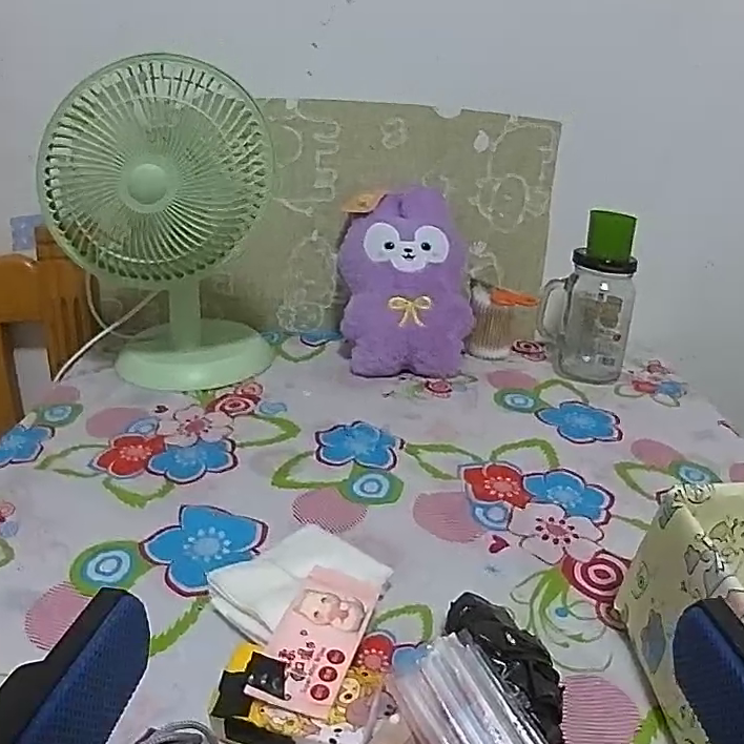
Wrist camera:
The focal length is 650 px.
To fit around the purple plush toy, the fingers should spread thirteen centimetres.
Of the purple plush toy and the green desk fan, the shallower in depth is the green desk fan.
